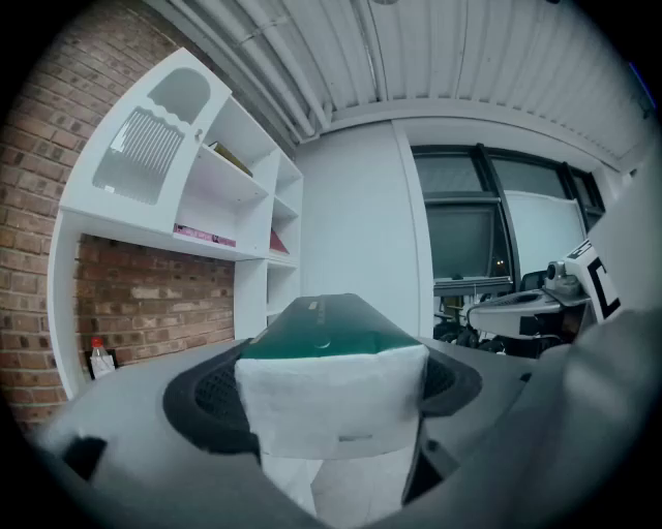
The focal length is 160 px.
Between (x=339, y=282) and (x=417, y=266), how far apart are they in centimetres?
58.4

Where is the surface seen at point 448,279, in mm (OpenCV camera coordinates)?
(1130, 141, 1298)

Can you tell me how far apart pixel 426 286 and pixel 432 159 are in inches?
57.89

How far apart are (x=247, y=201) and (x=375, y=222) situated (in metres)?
0.890

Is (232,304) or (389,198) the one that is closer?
(232,304)

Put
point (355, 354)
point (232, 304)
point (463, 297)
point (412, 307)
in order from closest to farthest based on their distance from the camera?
1. point (355, 354)
2. point (232, 304)
3. point (412, 307)
4. point (463, 297)

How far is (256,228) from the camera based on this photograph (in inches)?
27.88

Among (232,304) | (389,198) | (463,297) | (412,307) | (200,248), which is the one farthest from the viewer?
(463,297)

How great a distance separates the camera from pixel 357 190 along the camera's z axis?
1233mm

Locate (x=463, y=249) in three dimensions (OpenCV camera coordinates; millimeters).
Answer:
(1296, -150, 1254)

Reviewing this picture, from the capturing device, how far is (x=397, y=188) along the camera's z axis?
1124mm

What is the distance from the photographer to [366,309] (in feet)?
0.335

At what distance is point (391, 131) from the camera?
1188 mm

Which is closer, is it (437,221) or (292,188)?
(292,188)

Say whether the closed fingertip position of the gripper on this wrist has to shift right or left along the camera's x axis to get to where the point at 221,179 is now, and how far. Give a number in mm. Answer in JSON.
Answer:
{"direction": "left", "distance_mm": 475}

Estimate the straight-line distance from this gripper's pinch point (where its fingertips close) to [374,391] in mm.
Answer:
55

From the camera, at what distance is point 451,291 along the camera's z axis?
131.0 centimetres

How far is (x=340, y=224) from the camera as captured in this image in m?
1.245

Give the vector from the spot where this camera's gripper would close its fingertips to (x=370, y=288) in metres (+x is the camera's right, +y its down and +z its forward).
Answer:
(0.284, 0.122, 1.007)

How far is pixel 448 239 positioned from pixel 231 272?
181.3cm

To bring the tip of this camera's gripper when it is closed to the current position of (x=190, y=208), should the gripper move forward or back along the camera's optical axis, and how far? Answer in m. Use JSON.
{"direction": "forward", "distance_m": 0.417}

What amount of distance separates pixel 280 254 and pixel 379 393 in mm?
808

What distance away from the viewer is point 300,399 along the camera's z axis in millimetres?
56

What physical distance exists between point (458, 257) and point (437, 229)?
34.7cm

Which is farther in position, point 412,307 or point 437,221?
point 437,221

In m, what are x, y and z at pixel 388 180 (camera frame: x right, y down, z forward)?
(0.473, -0.699, 1.155)

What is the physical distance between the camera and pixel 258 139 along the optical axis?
2.167 ft
